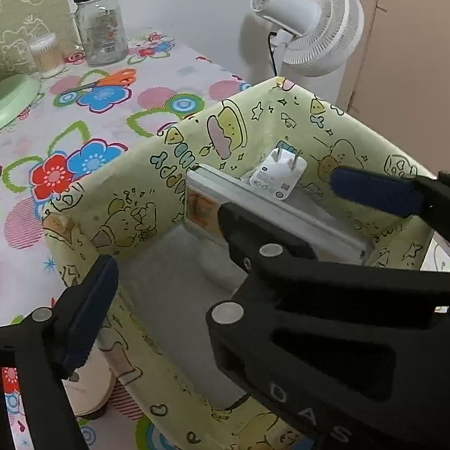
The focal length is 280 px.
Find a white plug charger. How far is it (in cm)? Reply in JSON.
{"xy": [280, 176], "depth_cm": 18.0}
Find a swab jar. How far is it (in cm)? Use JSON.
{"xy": [47, 54], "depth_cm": 40.8}
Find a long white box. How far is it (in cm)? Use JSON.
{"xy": [268, 205], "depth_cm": 15.7}
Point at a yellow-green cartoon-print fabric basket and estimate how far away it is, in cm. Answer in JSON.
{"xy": [124, 215], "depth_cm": 16.9}
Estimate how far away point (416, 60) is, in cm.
70.3
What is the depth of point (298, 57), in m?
0.606
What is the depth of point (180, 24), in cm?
59.7
